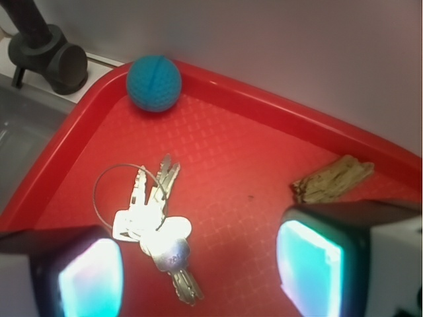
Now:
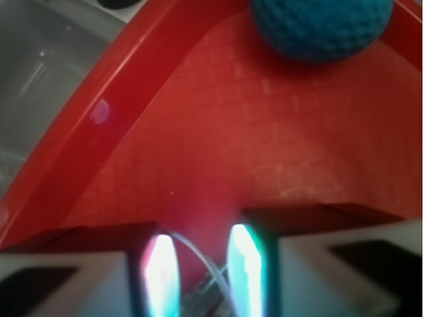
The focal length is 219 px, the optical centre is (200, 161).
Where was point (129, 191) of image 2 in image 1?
[83, 181]
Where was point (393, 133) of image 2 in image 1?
[197, 133]
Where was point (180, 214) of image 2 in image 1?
[110, 185]
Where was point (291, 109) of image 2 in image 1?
[155, 131]
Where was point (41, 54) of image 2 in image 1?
[6, 124]
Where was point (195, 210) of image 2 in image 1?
[117, 181]
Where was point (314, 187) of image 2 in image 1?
[167, 160]
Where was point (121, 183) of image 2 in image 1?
[79, 178]
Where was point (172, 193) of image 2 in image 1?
[105, 177]
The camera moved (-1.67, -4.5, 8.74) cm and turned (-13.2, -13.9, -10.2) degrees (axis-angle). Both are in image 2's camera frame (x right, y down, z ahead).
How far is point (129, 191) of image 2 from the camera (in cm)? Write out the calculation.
In image 1: (83, 181)
Lens distortion: small
Corrected for the turn = (83, 181) rotated by (13.2, 13.9, 10.2) degrees = (146, 116)
Shift in y = 116 - 191 = -75 px
Pixels from centre = 116 - 161 = -45 px
Depth = (focal length × move down - pixels from centre × move ahead) / shift = (219 × (-4.5) - (-45) × 8.74) / (-75) = (-985.5 - (-393.3)) / (-75) = -592.2 / (-75) = 7.9 cm
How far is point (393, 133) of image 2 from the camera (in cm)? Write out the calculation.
In image 1: (197, 133)
Lens distortion: too large to triangulate
Depth by eye ≈ 6.2 cm
